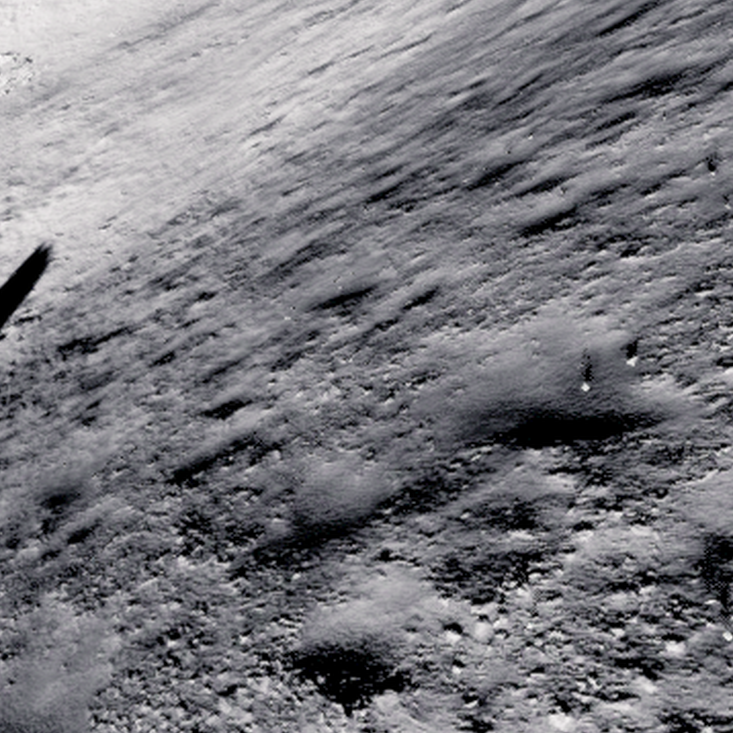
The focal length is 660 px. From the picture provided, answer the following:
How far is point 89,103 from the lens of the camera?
39155 millimetres

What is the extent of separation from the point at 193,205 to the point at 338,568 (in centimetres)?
1790

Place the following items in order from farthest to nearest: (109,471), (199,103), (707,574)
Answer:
(199,103) > (109,471) > (707,574)

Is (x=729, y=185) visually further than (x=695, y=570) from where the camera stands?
Yes

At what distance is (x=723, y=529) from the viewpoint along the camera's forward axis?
314cm

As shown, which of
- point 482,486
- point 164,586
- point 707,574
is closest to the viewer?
point 707,574

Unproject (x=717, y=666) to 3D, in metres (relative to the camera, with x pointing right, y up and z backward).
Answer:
(1.34, -1.18, -2.66)

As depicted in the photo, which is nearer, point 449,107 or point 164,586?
point 164,586

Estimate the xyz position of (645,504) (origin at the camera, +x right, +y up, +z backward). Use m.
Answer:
(1.36, -0.70, -3.43)

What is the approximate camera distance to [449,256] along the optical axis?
7189mm

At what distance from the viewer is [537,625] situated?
10.2ft

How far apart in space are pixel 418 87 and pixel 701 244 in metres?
11.0

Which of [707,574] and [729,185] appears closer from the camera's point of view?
[707,574]

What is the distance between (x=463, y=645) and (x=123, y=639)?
8.48ft

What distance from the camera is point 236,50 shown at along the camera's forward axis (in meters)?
32.9

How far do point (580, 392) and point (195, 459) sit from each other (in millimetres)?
3759

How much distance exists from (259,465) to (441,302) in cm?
234

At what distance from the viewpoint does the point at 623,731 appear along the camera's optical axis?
2.59 meters

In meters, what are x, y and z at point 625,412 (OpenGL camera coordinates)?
(1.46, -0.29, -4.01)

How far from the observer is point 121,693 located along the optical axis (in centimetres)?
389

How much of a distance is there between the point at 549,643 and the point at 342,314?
4948 millimetres

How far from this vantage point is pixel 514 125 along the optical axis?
31.6 ft

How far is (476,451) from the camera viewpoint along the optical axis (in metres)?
4.34
